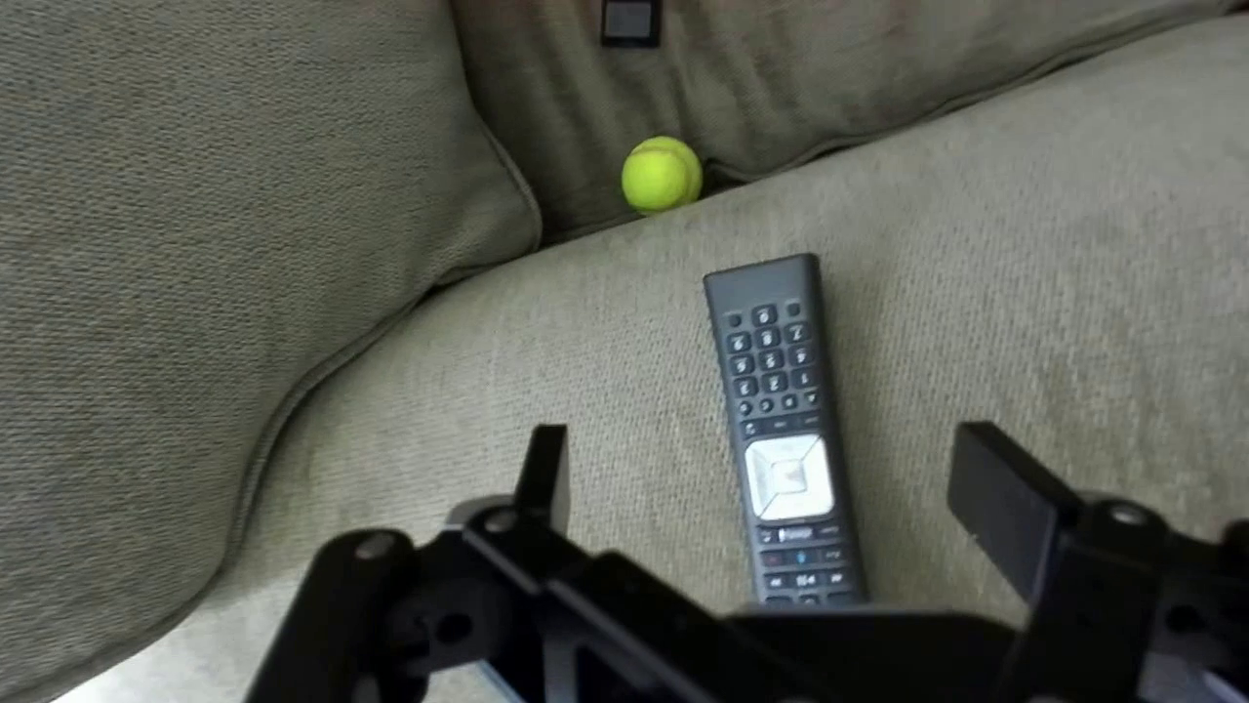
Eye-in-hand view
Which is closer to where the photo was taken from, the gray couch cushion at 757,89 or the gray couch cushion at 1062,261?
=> The gray couch cushion at 1062,261.
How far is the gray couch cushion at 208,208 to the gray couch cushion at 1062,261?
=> Around 39.0cm.
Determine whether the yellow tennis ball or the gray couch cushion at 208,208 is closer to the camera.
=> The gray couch cushion.
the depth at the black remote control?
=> Around 30.9cm.
